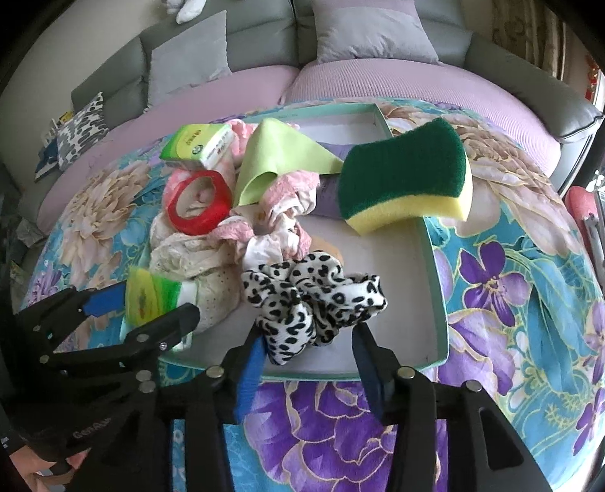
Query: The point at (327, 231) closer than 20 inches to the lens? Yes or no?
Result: yes
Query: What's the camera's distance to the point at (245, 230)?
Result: 5.6 inches
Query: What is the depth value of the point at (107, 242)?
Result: 10.0 inches
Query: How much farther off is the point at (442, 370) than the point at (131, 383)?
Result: 2.2 inches
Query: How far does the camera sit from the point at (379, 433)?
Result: 4.0 inches
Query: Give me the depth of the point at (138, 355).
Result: 3.3 inches
